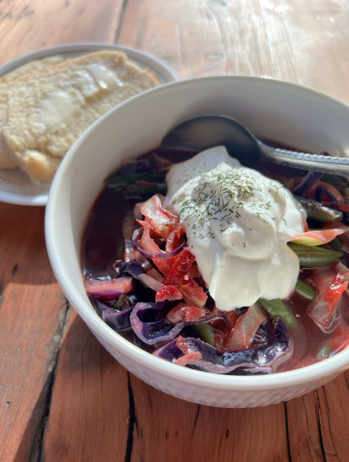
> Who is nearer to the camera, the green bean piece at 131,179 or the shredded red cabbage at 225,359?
the shredded red cabbage
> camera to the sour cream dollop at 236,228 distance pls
25.3 cm
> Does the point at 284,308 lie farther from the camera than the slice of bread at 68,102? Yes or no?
no
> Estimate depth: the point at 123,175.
30.4 cm
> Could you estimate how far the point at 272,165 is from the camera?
30.4 cm
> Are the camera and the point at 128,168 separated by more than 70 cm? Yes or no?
no
